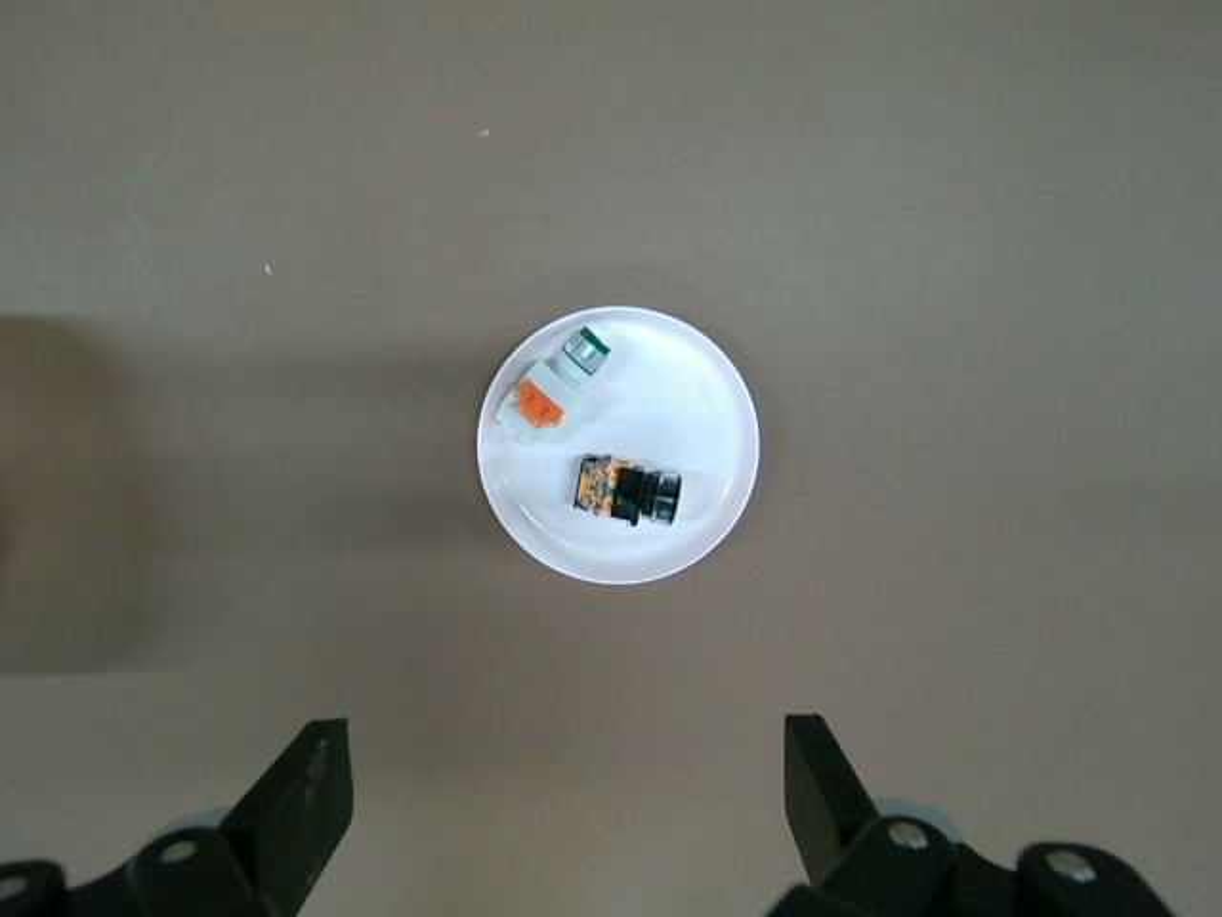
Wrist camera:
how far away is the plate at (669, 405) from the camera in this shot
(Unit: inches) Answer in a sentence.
The depth of the plate at (669, 405) is 19.2 inches.
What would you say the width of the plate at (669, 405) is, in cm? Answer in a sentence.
The physical width of the plate at (669, 405) comes out to 18.5 centimetres.
